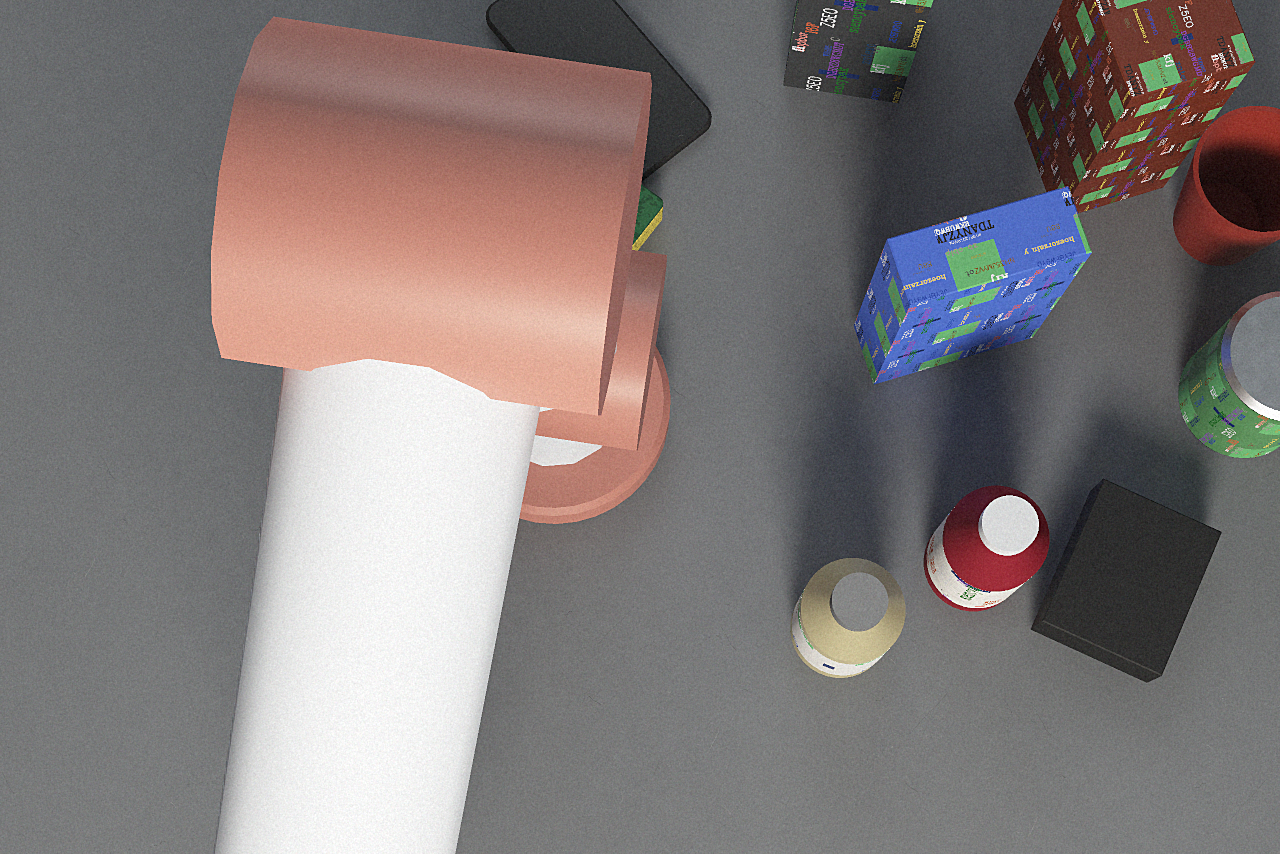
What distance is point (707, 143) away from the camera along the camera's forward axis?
4.649 feet

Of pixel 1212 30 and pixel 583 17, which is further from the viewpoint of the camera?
pixel 583 17

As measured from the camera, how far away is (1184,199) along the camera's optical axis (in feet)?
4.438

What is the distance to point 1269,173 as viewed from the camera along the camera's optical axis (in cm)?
137.4

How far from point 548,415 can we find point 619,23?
0.349 metres

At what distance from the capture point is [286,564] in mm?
705

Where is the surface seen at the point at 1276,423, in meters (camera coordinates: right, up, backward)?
(0.349, 0.002, -1.282)

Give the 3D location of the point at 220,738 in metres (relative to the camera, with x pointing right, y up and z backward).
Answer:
(-0.241, -0.179, -1.340)

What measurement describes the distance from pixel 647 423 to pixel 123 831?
37.8cm

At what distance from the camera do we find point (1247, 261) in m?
1.404

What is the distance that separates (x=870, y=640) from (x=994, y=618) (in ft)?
0.426

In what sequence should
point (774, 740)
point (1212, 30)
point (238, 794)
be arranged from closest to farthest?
1. point (238, 794)
2. point (1212, 30)
3. point (774, 740)

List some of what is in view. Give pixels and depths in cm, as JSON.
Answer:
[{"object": "bottle", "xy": [986, 548], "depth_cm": 124.4}]

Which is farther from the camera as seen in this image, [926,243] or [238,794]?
[926,243]

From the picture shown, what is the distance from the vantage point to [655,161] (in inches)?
55.34

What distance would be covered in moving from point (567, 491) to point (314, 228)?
2.289 feet

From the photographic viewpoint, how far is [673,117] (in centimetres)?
141.1

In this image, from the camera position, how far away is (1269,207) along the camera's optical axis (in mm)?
1389
